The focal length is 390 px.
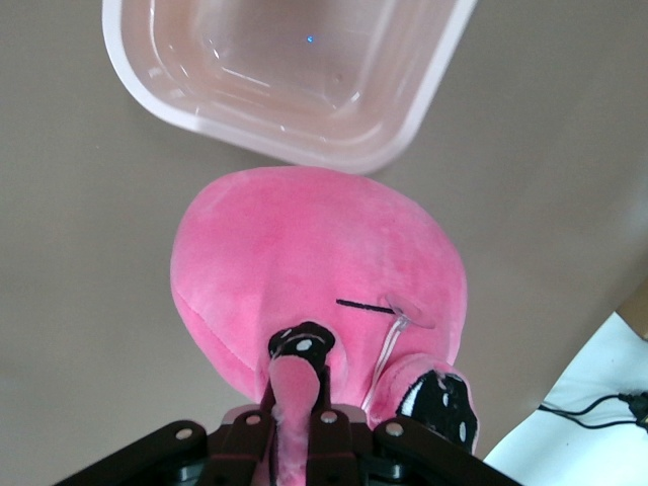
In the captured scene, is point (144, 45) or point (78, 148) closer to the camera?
point (144, 45)

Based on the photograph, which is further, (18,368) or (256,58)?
(18,368)

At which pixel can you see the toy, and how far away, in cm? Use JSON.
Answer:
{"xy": [315, 274], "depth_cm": 18.2}

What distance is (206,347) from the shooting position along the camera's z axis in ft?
0.612

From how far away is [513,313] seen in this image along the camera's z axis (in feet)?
1.846

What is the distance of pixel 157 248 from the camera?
50.5 centimetres

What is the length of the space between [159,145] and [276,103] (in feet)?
0.481

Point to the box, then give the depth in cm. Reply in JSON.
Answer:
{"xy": [285, 82], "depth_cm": 40.8}

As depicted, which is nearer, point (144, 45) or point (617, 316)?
point (144, 45)

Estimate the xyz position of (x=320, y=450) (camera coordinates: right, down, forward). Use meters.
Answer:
(-0.001, 0.051, 0.096)

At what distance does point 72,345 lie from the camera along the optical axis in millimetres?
578

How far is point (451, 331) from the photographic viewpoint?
18.6 cm

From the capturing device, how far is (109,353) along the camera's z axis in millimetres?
587

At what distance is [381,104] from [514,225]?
242mm

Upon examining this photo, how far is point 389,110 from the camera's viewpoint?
337 millimetres

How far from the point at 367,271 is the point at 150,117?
0.359m

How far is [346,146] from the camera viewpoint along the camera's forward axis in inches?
13.06

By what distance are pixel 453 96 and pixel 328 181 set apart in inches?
11.00

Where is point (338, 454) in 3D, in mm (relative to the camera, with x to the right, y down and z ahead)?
(3, 50, 93)
